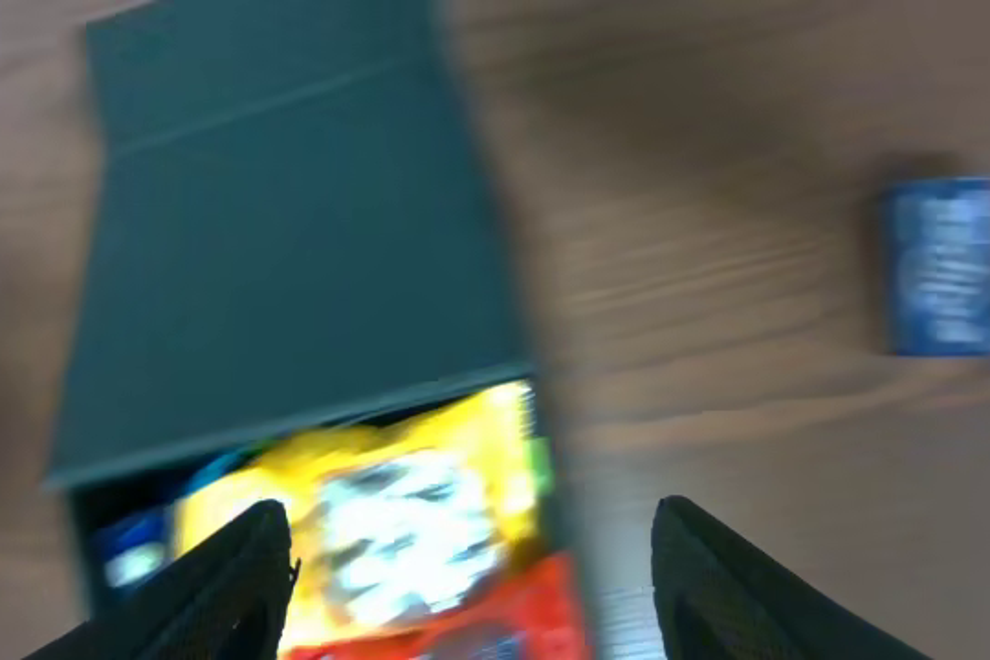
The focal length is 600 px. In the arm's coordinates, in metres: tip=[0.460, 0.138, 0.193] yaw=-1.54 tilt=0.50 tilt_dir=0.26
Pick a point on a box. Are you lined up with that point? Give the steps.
Box: at (297, 305)
Going straight down, the gripper lands at: (507, 436)
Error right in the image ≈ -0.087 m
Error up in the image ≈ 0.052 m
Image right, in the arm's axes = (cos(yaw), sin(yaw)) = (cos(-1.54), sin(-1.54)) = (0.031, -1.000)
Image up, in the arm's axes = (-sin(yaw), cos(yaw)) = (1.000, 0.031)
Move = error right × image right + error up × image up = -0.087 × (0.031, -1.000) + 0.052 × (1.000, 0.031) = (0.049, 0.089) m
Goal = tip + move = (0.460, 0.138) + (0.049, 0.089) = (0.509, 0.227) m
Length of the move = √(0.049² + 0.089²) = 0.102 m
Lined up (within 0.02 m)? 0.102 ≥ 0.02, so no
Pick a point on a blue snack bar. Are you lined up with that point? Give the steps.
Blue snack bar: at (950, 305)
Going straight down, the gripper lands at: (507, 436)
Error right in the image ≈ 0.187 m
Error up in the image ≈ 0.054 m
Image right, in the arm's axes = (cos(yaw), sin(yaw)) = (cos(-1.54), sin(-1.54)) = (0.031, -1.000)
Image up, in the arm's axes = (-sin(yaw), cos(yaw)) = (1.000, 0.031)
Move = error right × image right + error up × image up = 0.187 × (0.031, -1.000) + 0.054 × (1.000, 0.031) = (0.060, -0.185) m
Goal = tip + move = (0.460, 0.138) + (0.060, -0.185) = (0.520, -0.047) m
Length of the move = √(0.060² + (-0.185)²) = 0.194 m
Lined up (within 0.02 m)? 0.194 ≥ 0.02, so no
